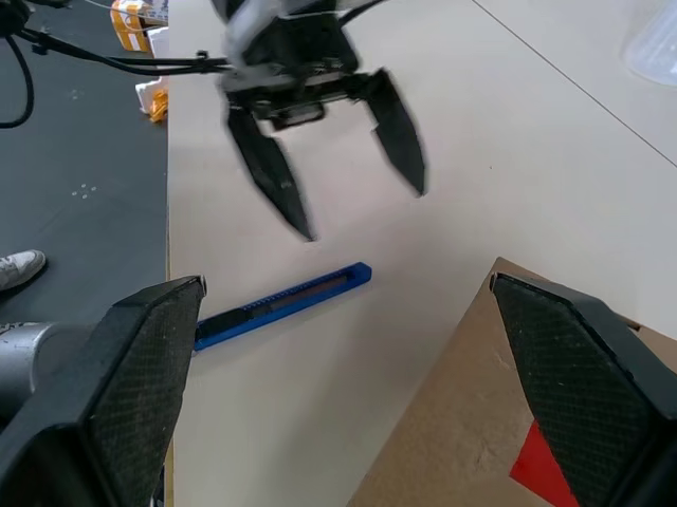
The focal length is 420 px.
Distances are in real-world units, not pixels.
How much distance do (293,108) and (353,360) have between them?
0.139 metres

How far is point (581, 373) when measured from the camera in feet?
0.227

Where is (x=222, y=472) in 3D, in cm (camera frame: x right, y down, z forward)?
(-4.9, 9.8, 18.4)

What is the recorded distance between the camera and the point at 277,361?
0.719ft

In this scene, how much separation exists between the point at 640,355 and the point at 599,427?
0.043 ft

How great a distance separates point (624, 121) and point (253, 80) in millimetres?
330

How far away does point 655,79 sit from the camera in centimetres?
39.9

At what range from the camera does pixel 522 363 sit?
90 millimetres

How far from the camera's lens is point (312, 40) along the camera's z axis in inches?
7.22

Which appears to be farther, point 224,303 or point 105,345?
point 224,303

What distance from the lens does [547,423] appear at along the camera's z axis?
0.080 m

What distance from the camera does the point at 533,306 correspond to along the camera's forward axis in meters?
0.084

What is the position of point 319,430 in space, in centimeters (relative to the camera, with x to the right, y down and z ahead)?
(-0.6, 8.3, 19.6)

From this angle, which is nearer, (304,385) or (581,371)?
(581,371)

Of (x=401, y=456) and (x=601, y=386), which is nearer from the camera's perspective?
(x=601, y=386)

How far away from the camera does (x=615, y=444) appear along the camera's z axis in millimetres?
62

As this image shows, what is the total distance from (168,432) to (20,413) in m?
0.031
